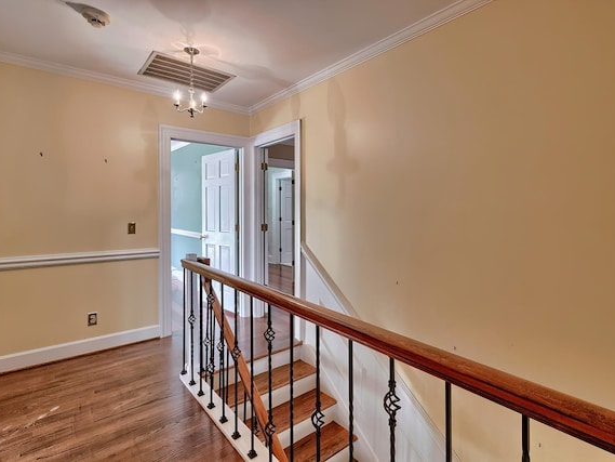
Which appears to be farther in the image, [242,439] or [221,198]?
[221,198]

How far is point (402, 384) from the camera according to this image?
89.4 inches

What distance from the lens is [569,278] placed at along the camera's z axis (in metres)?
1.52

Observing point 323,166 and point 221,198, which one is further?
point 221,198

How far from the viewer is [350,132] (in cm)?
260

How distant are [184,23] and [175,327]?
9.46 feet

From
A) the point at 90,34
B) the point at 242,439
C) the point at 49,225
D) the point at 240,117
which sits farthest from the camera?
the point at 240,117

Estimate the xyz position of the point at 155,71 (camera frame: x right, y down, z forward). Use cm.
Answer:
(-129, -135, 279)

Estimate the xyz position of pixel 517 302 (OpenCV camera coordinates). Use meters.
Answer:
(1.14, 0.39, 1.70)

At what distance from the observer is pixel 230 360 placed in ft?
8.91

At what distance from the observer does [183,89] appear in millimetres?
3167

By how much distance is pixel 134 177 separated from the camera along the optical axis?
311 cm

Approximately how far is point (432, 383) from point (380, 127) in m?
1.82

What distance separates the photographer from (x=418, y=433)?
2.17 m

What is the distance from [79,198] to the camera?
2.86 m

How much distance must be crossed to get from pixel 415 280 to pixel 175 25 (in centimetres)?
229

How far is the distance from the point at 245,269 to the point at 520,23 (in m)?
3.20

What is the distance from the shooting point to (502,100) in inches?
68.3

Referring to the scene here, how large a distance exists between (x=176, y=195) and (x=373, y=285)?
484cm

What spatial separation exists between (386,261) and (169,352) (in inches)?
82.6

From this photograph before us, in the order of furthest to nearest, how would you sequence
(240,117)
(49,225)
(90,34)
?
(240,117)
(49,225)
(90,34)

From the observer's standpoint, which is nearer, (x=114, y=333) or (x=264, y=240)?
(x=114, y=333)

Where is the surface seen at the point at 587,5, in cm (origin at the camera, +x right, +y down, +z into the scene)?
(129, -103, 143)
